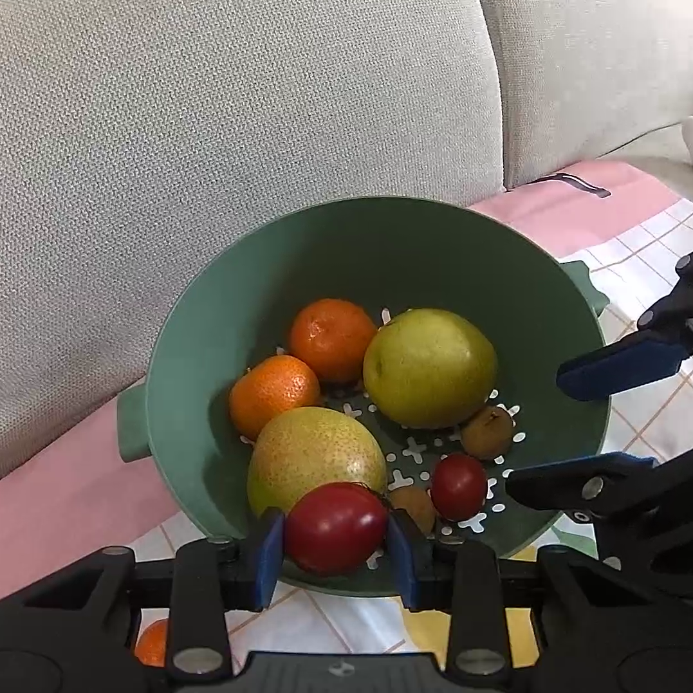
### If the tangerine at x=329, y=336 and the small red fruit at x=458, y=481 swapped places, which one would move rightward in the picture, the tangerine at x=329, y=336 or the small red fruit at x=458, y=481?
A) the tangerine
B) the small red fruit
A) the tangerine

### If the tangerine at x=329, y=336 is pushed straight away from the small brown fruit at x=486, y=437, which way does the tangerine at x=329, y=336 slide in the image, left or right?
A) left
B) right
A) left

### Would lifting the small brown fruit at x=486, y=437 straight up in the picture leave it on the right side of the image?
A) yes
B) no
A) yes

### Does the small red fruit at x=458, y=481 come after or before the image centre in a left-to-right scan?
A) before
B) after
B) after

